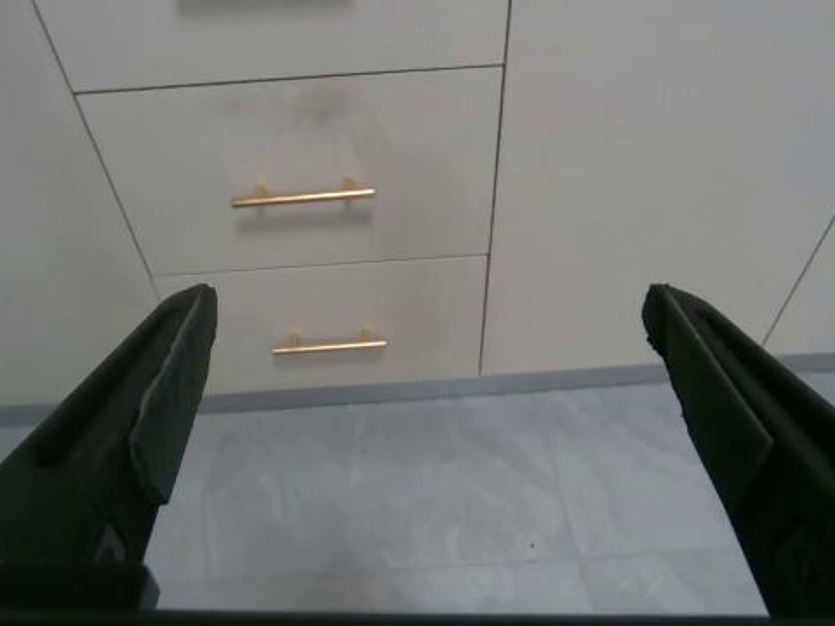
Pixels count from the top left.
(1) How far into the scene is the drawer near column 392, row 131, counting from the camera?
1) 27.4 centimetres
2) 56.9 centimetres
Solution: 2)
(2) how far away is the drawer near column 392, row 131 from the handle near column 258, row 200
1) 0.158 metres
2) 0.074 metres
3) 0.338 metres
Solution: 1)
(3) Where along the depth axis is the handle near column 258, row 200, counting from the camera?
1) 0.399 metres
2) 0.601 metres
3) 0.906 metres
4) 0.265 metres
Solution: 2)
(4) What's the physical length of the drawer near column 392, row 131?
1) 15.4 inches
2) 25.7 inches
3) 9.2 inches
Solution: 1)
